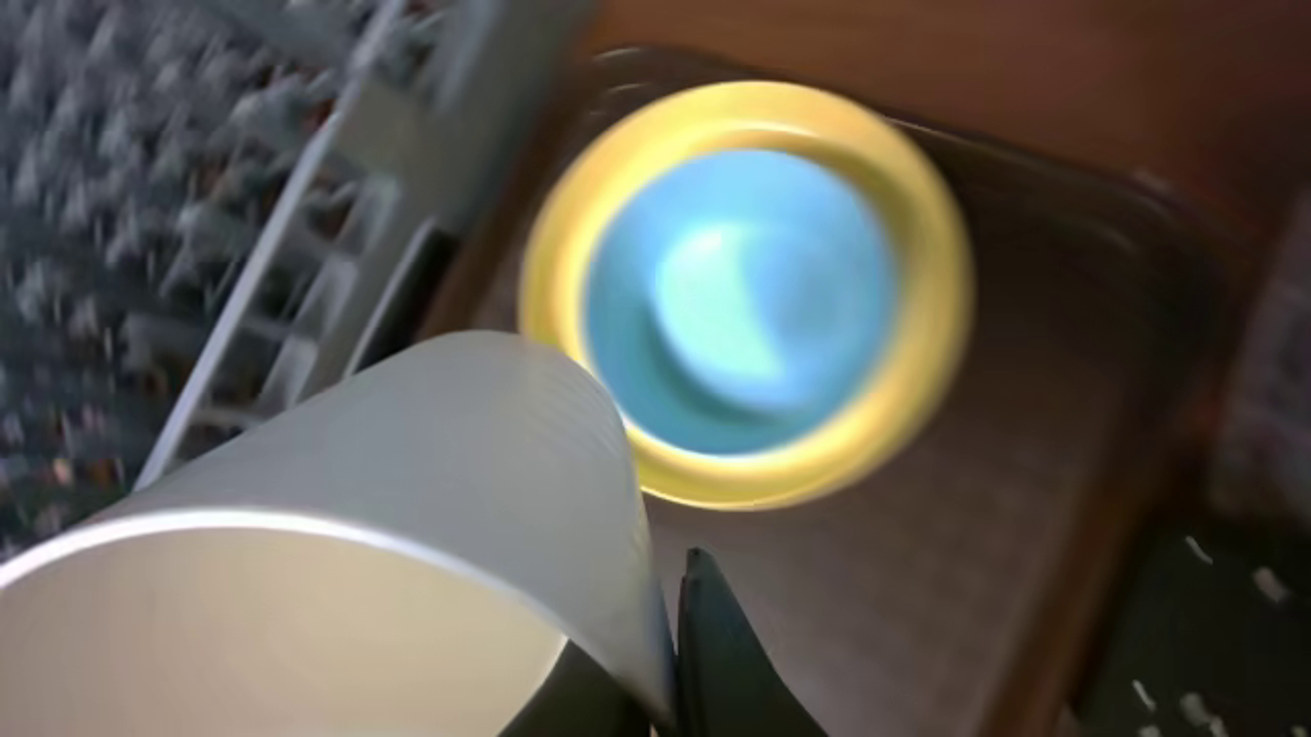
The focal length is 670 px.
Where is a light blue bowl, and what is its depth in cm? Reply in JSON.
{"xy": [744, 267], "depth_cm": 29.1}
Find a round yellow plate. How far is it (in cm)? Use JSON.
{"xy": [789, 119], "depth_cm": 28.8}
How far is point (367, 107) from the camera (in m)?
0.26
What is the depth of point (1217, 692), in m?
0.23
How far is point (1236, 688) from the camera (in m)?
0.23
